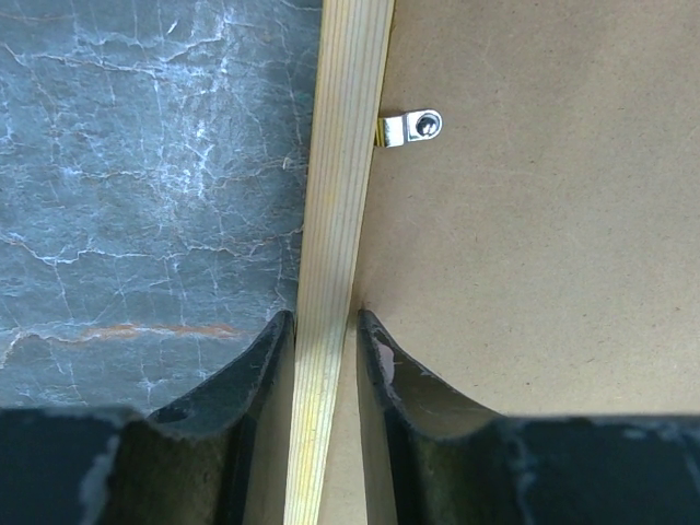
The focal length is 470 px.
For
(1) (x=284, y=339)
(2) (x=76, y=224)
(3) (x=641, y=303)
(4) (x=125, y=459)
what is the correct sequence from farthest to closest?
1. (3) (x=641, y=303)
2. (2) (x=76, y=224)
3. (1) (x=284, y=339)
4. (4) (x=125, y=459)

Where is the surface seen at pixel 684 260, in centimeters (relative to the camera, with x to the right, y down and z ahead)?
(10.6, -0.1, 15.3)

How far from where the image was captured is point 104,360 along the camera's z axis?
16.5 cm

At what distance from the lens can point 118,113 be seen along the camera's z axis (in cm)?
12.6

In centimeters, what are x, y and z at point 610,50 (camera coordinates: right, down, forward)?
(6.6, -5.4, 12.2)

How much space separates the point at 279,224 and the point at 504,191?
0.07 metres

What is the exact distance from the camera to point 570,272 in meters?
0.15

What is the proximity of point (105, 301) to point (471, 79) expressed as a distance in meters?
0.13

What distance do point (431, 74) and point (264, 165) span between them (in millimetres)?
52

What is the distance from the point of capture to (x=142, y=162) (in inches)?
5.22

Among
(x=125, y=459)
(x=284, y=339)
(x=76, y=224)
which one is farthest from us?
(x=76, y=224)

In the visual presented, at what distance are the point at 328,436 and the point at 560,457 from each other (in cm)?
15.2

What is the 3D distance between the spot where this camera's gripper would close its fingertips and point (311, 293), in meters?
0.01

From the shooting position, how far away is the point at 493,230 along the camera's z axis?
5.74 inches

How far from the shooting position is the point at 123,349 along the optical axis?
16.3 cm

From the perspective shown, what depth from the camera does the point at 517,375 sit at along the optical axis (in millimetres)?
175

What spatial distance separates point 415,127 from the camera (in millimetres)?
128

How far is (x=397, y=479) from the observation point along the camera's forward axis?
0.205ft

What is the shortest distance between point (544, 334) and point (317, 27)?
0.12 meters

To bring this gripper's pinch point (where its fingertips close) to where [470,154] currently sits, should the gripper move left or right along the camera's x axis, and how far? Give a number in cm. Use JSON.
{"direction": "right", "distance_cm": 4.2}

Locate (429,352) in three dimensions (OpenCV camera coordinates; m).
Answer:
(0.028, 0.032, 0.169)

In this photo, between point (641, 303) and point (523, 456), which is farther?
point (641, 303)

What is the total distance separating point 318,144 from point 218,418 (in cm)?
7.8

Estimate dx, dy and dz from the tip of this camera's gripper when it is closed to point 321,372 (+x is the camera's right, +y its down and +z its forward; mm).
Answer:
(-2, 18, 9)

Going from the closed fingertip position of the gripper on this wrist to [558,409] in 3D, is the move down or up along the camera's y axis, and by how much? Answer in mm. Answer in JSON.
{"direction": "down", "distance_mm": 37}

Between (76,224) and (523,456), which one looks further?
(76,224)

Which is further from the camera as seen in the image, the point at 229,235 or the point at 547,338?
the point at 547,338
